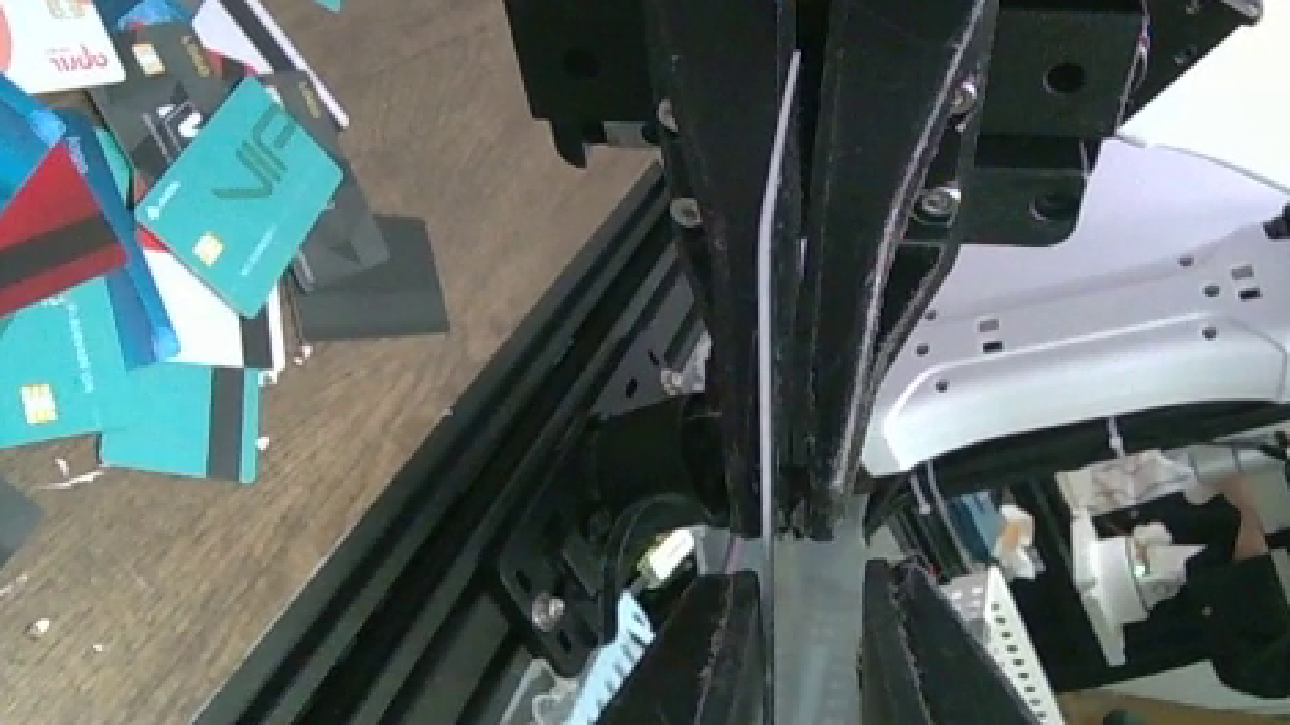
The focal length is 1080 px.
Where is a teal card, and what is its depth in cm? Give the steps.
Location: (251, 188)
Opposite edges: (187, 145), (301, 240)
Apparent span = √((301 − 187)² + (240 − 145)²) = 148 px
Physical span ≈ 5.3 cm
Depth = focal length × physical span ÷ apparent span = 1080 × 5.3 ÷ 148 = 38.7 cm
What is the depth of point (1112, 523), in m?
1.555
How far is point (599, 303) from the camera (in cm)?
58.4
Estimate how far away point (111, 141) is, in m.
0.353
